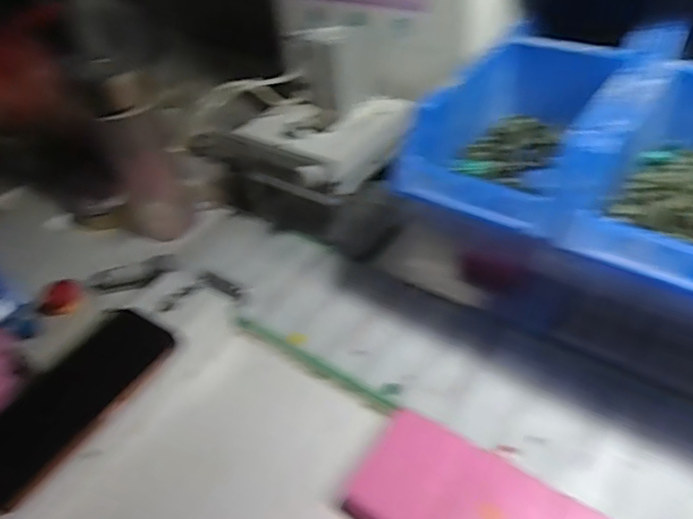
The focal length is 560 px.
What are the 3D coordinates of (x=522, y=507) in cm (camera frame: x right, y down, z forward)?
(10.8, 15.3, 35.5)

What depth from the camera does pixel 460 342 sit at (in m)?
0.469

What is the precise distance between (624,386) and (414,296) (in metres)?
0.182

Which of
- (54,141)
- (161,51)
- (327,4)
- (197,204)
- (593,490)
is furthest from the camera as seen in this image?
(161,51)

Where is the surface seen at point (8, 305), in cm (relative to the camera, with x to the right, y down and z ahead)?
(-32.2, 4.3, 53.0)

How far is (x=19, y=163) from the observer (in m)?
0.915

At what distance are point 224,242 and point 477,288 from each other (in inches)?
10.66

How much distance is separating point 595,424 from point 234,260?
0.354 m

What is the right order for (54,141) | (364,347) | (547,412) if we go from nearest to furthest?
(547,412), (364,347), (54,141)

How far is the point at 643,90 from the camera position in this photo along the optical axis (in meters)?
0.382

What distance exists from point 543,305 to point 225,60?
3.493 feet

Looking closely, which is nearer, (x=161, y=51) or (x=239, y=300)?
(x=239, y=300)

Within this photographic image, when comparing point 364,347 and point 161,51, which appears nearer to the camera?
point 364,347

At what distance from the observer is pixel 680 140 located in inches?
16.46

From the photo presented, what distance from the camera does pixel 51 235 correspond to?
0.673 meters

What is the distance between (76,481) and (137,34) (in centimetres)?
91.4

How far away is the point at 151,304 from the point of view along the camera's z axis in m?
0.482

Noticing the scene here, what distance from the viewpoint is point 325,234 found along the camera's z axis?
23.15 inches

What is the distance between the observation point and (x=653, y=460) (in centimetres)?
38.2

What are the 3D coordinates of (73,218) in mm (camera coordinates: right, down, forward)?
(-332, -50, 676)

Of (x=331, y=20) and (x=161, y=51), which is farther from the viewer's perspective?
(x=161, y=51)

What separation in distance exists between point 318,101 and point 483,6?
178mm

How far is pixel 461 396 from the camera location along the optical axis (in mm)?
431
